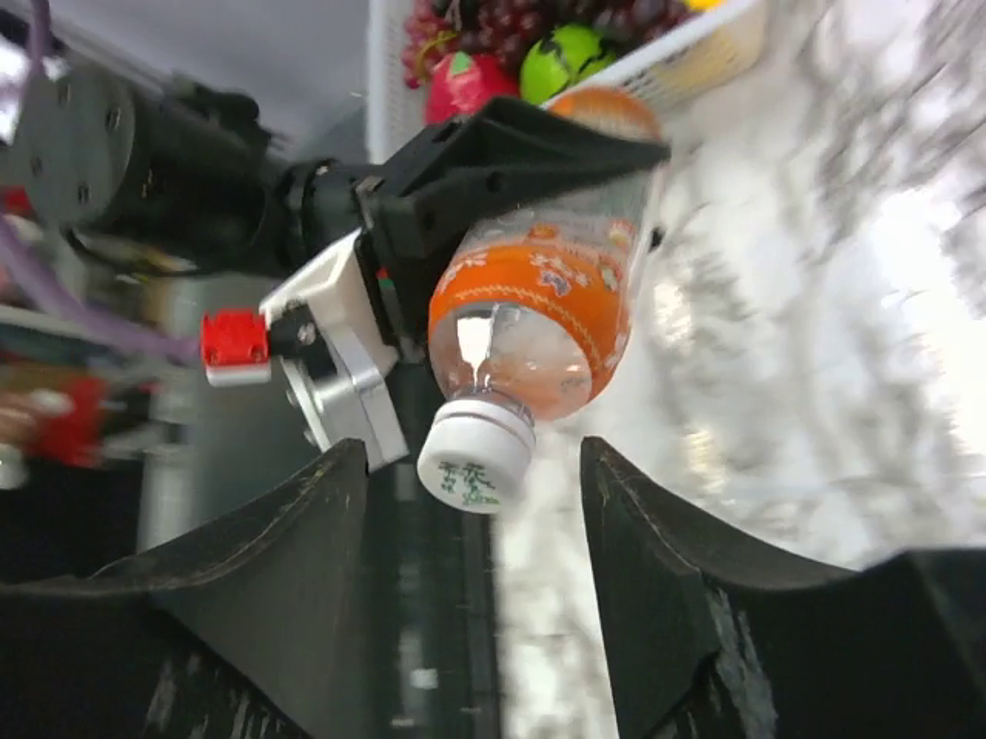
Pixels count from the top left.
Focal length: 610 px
Reading the photo as a north-up map, which of the orange bottle at (529, 316) or the white cap at (478, 450) would you reach first when walking in from its southern edge?
The white cap
If the robot must push one through a tight opening, which is the riskier choice, the orange bottle at (529, 316) or the white cap at (478, 450)?
The orange bottle
If someone assumed the white cap at (478, 450) was exactly as large as the orange bottle at (529, 316), would they overestimate or underestimate the size of the white cap at (478, 450)?
Overestimate
